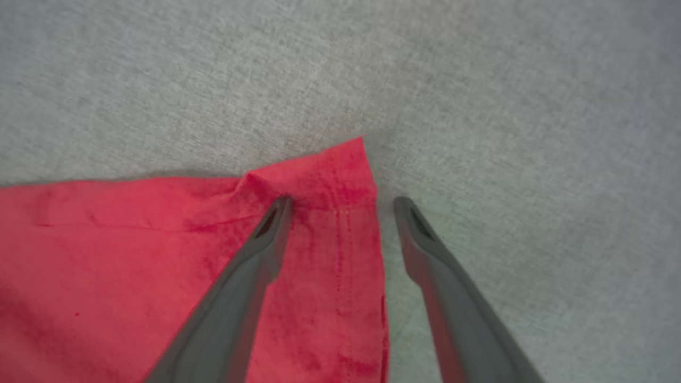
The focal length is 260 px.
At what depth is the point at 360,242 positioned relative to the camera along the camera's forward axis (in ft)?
0.343

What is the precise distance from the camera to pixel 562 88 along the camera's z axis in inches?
3.83

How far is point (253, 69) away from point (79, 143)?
7.6 centimetres

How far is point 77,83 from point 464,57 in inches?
5.76

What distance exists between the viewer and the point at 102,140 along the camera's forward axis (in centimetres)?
9.9

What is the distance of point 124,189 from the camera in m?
0.101

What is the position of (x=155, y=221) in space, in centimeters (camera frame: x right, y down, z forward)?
(-7.3, 1.3, 10.2)

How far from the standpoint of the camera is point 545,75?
9.7 centimetres

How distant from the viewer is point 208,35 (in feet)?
0.302

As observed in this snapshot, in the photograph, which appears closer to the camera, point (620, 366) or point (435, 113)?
point (435, 113)

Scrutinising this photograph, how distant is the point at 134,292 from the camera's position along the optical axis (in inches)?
4.28

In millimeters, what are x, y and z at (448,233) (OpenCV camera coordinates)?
(45, 18, 106)

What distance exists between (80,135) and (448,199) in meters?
0.147

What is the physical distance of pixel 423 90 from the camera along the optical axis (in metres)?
0.096

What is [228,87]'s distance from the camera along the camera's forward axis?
0.095 meters

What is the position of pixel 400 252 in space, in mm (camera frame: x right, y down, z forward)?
(26, 27, 109)

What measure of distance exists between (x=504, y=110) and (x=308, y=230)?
0.290 feet

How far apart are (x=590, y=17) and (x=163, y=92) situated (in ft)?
0.541

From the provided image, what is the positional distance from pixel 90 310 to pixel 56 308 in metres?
0.018

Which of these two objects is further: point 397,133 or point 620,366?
point 620,366
